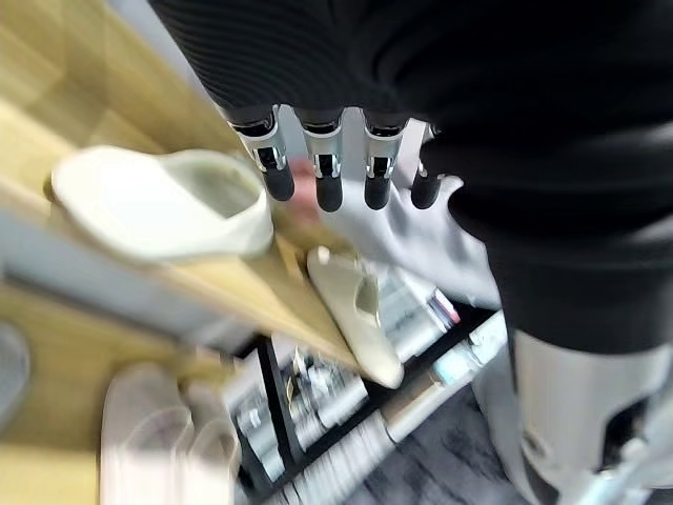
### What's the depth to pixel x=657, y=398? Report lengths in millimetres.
99 mm.

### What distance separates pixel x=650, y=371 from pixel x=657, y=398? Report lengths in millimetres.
25 mm.

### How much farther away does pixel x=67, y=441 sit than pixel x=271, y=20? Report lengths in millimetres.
380 mm.

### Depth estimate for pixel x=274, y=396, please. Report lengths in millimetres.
681 mm.

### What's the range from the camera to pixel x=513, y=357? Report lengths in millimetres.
103 mm.

